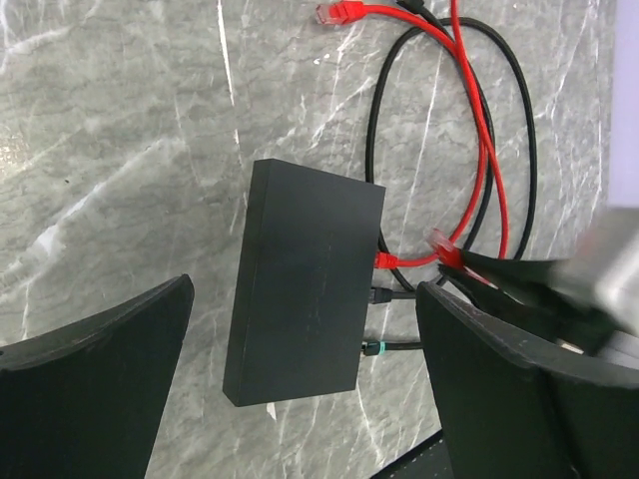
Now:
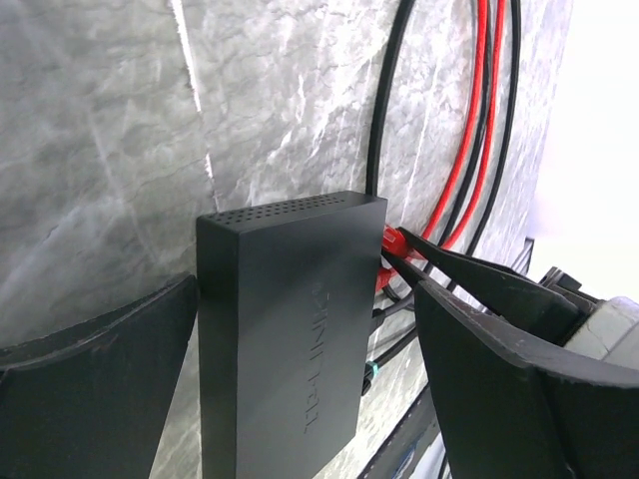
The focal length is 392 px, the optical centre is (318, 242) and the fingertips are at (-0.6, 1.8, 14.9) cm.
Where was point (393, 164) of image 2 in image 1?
[390, 171]
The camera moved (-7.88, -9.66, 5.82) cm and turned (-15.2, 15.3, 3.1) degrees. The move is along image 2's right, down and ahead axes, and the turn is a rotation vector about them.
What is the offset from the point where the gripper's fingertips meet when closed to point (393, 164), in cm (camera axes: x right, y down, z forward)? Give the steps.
In image 1: (390, 171)
Lens distortion: small
Corrected for the turn = (390, 171) rotated by (15.2, -15.3, -3.1) degrees = (278, 55)
Shift in x = 278 - 393 = -115 px
Pixels from centre = 278 - 318 = -40 px
Depth = (focal length * move right - pixels from centre * move ahead) / shift = (392 * (-7.88) - (-40) * 5.82) / (-115) = (-3088.96 - (-232.8)) / (-115) = -2856.16 / (-115) = 24.8 cm
Right of the camera = (x - centre x) * depth / focal length = (393 - 318) * 24.8 / 392 = 4.7 cm
Down from the camera = (y - centre y) * depth / focal length = (164 - 242) * 24.8 / 392 = -4.9 cm
Offset = (right, down, depth) - fingertips = (4.7, -4.9, 24.8) - (-0.6, 1.8, 14.9) = (5.3, -6.7, 9.9) cm
Would the fingertips close on that exact spot? no
